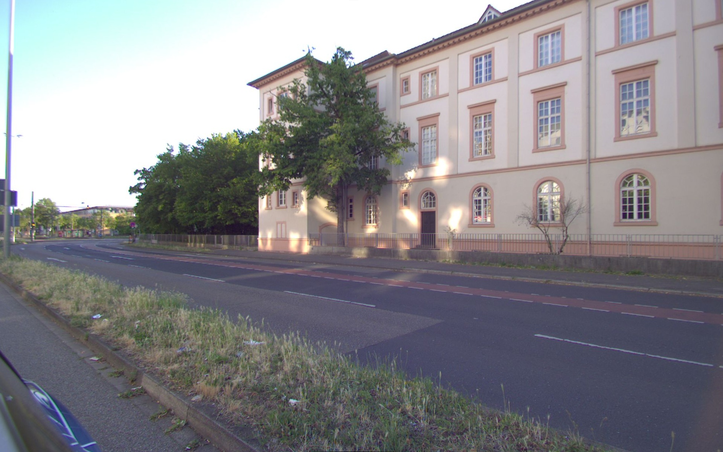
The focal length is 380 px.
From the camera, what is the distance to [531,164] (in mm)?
19596

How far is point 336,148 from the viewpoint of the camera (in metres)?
19.9

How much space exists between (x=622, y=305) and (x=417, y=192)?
16624 mm

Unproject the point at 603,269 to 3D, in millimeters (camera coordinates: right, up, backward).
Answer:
(9090, -1596, -13788)

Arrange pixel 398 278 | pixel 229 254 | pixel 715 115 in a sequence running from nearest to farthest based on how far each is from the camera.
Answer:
pixel 398 278 → pixel 715 115 → pixel 229 254

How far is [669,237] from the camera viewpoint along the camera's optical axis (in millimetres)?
15738

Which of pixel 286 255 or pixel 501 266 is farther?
pixel 286 255

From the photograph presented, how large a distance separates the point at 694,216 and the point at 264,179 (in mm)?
21155

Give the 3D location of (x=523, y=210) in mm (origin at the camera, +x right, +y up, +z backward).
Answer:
(8827, 722, -19753)

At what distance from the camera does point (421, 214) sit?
24.3 m

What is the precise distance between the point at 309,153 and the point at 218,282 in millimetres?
15465

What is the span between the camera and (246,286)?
34.5 feet

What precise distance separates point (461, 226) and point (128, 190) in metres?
39.6

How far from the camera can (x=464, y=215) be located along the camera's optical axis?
2200 cm

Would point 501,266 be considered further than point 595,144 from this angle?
No

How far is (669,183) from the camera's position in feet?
51.8

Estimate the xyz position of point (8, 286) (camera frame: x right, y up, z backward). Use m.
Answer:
(-9.61, -1.64, -10.37)

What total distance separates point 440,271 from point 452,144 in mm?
10118

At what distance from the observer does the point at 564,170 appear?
18467mm

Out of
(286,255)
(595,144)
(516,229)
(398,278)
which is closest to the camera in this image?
(398,278)

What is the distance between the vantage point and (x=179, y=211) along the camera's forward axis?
35.5 m

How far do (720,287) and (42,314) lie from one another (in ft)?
52.8

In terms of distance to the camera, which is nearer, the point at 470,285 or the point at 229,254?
the point at 470,285
